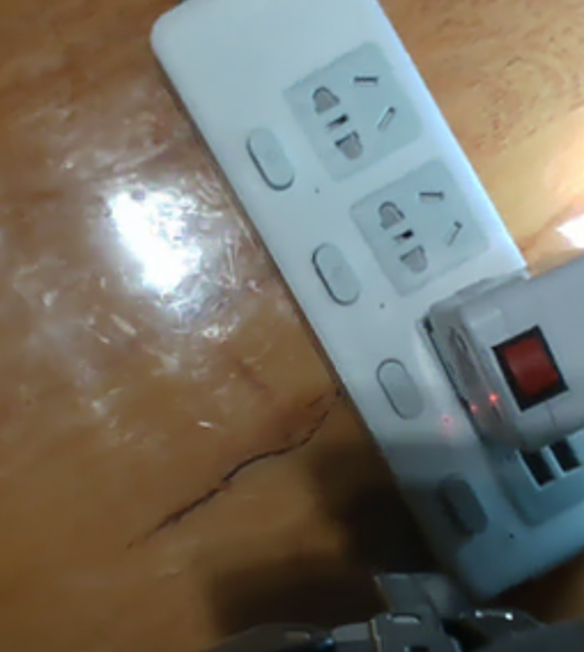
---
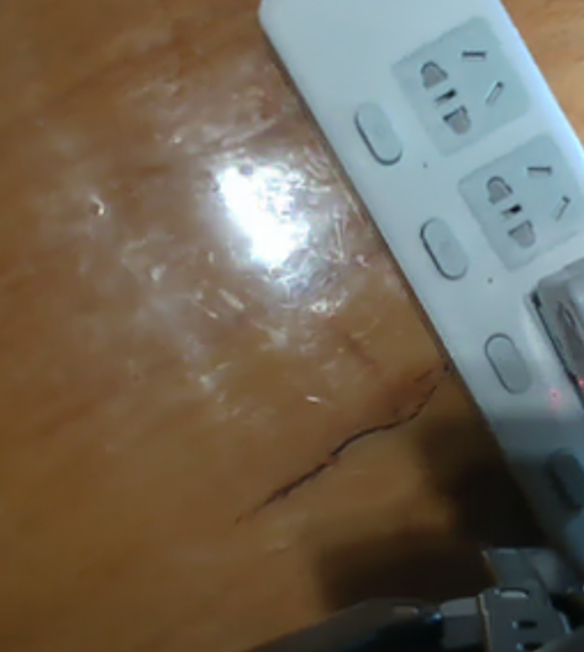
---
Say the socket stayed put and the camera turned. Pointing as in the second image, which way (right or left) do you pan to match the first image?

right

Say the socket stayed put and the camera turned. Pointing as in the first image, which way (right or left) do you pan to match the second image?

left

